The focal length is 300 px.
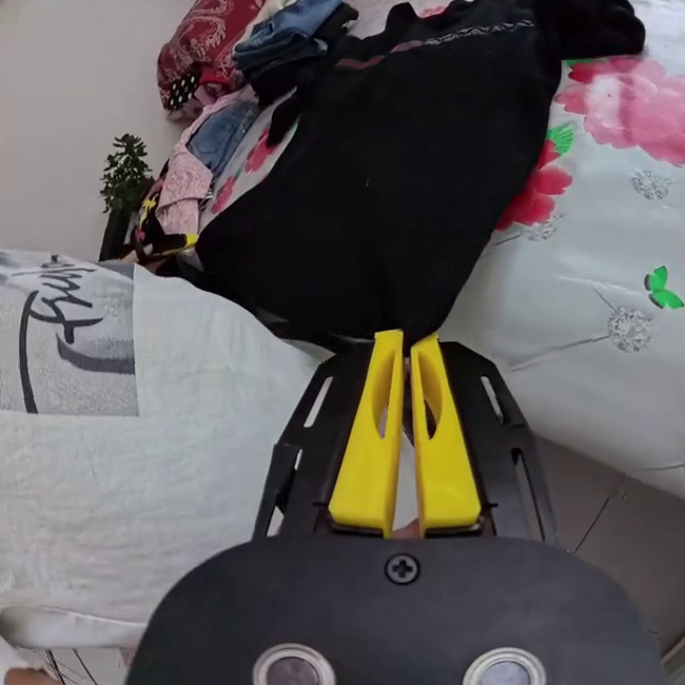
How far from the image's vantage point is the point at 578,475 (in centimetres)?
74.1

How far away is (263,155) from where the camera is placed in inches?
27.09

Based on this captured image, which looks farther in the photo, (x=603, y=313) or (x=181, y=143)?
(x=181, y=143)

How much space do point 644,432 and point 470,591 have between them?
0.761ft

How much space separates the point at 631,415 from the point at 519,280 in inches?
5.97

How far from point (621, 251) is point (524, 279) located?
95 millimetres

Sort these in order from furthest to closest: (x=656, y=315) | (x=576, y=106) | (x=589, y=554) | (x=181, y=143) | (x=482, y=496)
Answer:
(x=181, y=143), (x=589, y=554), (x=576, y=106), (x=656, y=315), (x=482, y=496)

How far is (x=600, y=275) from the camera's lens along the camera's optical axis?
0.180 metres

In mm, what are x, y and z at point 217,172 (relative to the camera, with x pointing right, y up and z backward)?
(-463, 593, -918)

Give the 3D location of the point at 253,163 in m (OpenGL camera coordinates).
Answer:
(-0.260, 0.484, -0.721)

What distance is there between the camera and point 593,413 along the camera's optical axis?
0.173m

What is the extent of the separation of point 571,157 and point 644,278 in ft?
0.500

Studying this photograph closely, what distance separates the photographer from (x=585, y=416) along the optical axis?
17.8cm

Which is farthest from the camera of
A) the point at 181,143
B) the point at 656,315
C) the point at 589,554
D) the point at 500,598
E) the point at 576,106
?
the point at 181,143

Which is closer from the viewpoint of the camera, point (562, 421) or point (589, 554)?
point (562, 421)

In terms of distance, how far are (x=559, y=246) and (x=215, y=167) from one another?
1101 mm

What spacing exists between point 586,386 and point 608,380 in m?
0.019

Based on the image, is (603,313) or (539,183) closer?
(603,313)

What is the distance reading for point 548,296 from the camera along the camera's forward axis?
0.208 meters

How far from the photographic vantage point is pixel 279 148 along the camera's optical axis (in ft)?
2.052

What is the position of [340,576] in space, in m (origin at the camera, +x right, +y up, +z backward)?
(-0.002, -0.042, -0.044)

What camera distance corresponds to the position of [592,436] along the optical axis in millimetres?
174

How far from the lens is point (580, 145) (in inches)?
7.92
